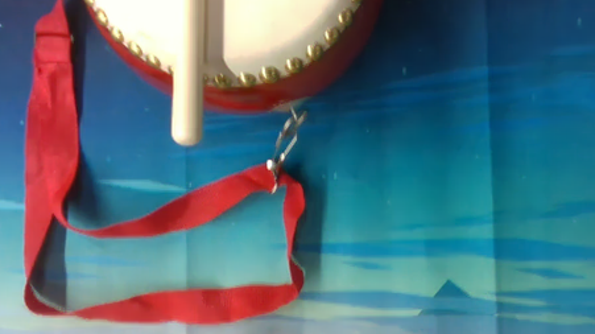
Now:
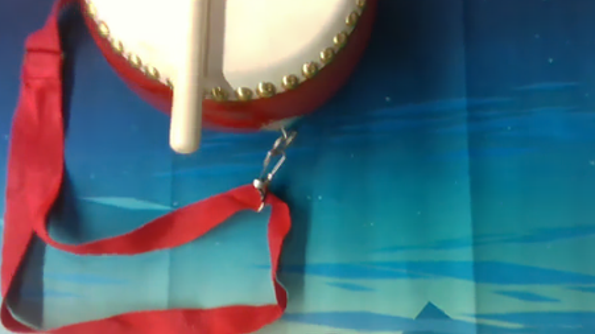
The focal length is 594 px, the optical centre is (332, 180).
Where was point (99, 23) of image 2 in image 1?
[97, 11]
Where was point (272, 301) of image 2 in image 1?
[288, 281]
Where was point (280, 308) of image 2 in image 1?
[296, 288]
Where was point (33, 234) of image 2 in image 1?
[53, 218]
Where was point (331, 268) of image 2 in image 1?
[348, 247]
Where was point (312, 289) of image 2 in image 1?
[328, 268]
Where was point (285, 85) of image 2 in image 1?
[289, 68]
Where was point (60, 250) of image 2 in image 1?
[79, 233]
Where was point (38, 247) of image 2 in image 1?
[59, 230]
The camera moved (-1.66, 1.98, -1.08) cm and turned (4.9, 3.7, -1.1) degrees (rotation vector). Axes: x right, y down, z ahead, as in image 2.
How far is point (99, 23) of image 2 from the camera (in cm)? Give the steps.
Same point in image 1: (97, 11)
Lens distortion: small
With the camera's turn undone = (97, 11) rotated by (-4.9, -3.7, 1.1) degrees = (60, 56)
Disparity in x = 60 − 99 = -39 px
Pixels from centre = 60 − 332 = -272 px
Depth = (focal length × move right − pixels from centre × move ahead) / disparity = (594 × (-1.66) − (-272) × (-1.08)) / (-39) = (-986.04 − 293.76) / (-39) = -1279.8 / (-39) = 32.8 cm
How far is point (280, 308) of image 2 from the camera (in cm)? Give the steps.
Same point in image 1: (296, 288)
Lens distortion: small
With the camera's turn undone = (296, 288) rotated by (-4.9, -3.7, 1.1) degrees = (254, 341)
Disparity in y = 341 − 308 = 33 px
Pixels from centre = 341 − 180 = 161 px
Depth = (focal length × move down − pixels from centre × move ahead) / disparity = (594 × 1.98 − 161 × (-1.08)) / 33 = (1176.12 − (-173.88)) / 33 = 1350 / 33 = 40.9 cm
